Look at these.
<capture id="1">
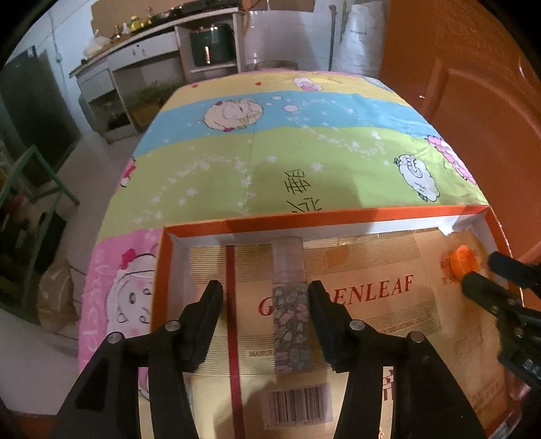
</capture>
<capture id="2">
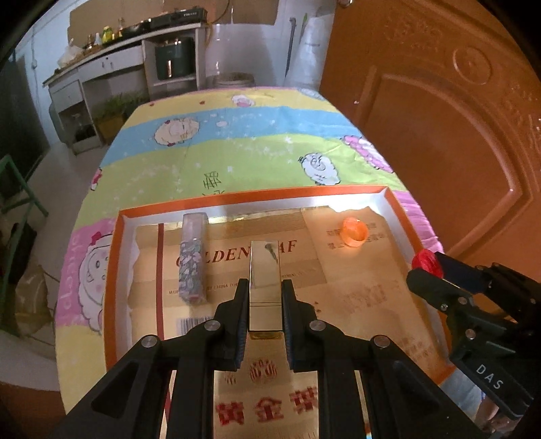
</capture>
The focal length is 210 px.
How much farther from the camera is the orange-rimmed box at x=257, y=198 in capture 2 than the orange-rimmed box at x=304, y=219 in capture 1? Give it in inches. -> 2.9 inches
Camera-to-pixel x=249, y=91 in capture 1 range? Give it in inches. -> 11.8 inches
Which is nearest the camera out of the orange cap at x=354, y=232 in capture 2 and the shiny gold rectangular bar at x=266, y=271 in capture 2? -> the shiny gold rectangular bar
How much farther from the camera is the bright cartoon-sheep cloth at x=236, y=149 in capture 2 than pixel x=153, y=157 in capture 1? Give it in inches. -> 2.4 inches
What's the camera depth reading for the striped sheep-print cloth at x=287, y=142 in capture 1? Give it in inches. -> 8.3 inches
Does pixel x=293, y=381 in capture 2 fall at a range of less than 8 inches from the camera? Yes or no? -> yes
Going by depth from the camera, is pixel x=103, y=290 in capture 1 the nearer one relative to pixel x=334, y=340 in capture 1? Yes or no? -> no
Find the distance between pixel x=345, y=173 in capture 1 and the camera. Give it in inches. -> 7.2 inches
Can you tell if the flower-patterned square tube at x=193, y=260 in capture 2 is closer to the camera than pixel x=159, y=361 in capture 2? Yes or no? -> no
